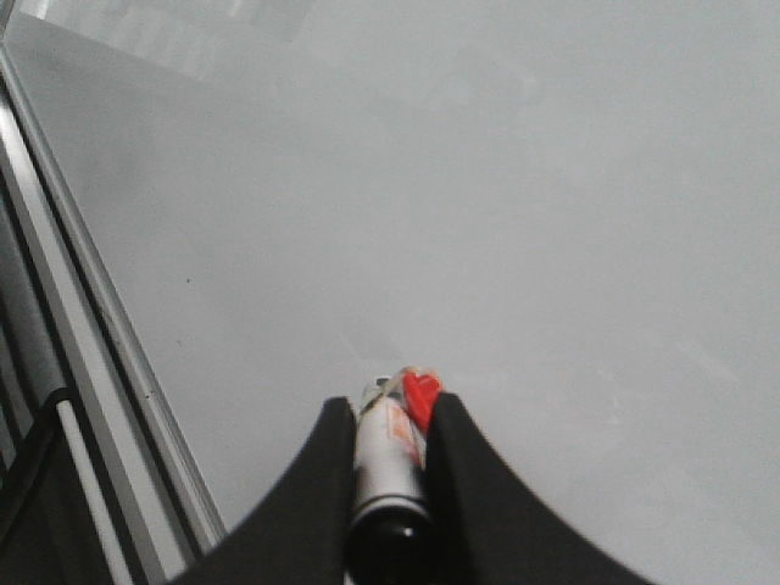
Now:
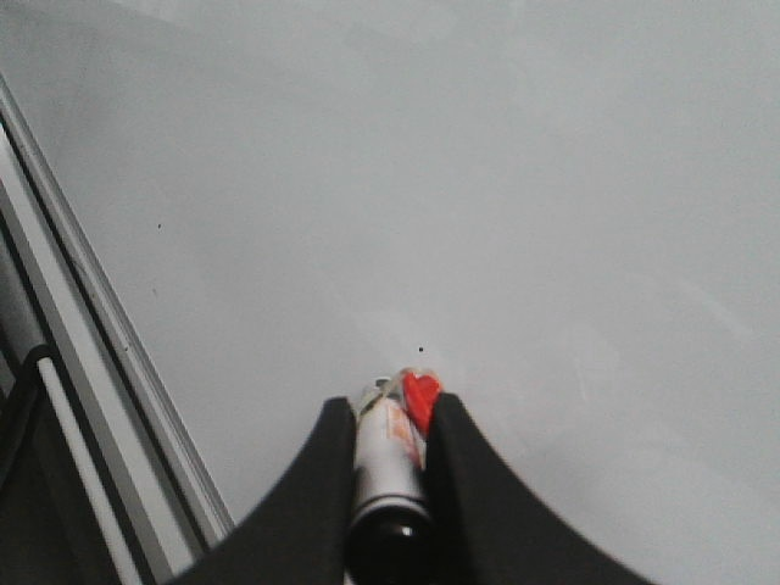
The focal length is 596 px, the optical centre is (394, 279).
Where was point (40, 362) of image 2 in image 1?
[59, 404]
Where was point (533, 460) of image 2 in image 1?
hidden
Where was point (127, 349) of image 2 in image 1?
[148, 396]
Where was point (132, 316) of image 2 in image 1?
[153, 360]
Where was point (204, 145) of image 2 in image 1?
[233, 199]
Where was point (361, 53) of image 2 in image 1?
[384, 119]
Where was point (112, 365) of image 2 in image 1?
[130, 408]
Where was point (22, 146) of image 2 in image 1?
[57, 198]
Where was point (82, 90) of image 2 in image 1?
[119, 146]
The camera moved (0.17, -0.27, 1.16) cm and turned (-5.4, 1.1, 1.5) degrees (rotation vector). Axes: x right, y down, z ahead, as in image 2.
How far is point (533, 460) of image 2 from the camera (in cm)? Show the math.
Same point in image 1: hidden, so can't triangulate
Depth ≈ 18.8 cm
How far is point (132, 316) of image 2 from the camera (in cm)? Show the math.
Same point in image 1: (153, 360)
Lens distortion: small
Without the rotation = (153, 360) rotated by (5.4, -1.1, -1.5) degrees = (143, 310)
Shift in x = 143 - 132 = 11 px
Pixels from centre = 143 - 394 = -251 px
Depth = (focal length * move right - pixels from centre * move ahead) / shift = (596 * 0.17 - (-251) * 1.16) / 11 = (101.32 - (-291.16)) / 11 = 392.48 / 11 = 35.7 cm
